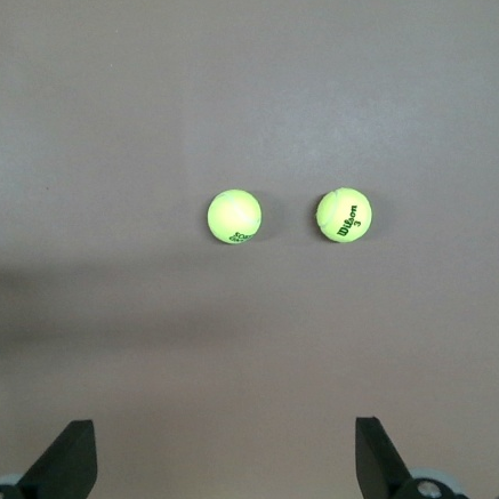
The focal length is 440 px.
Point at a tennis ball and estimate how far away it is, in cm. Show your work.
Pixel: (233, 215)
Edges: (234, 190), (234, 243)
Size in the image = 243 - 190 = 53 px
Real size ≈ 6.6 cm
Depth = focal length × real size / size in the image = 440 × 6.6 / 53 = 54.8 cm
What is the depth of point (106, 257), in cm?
60.2
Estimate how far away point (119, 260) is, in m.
0.603
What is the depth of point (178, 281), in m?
0.608
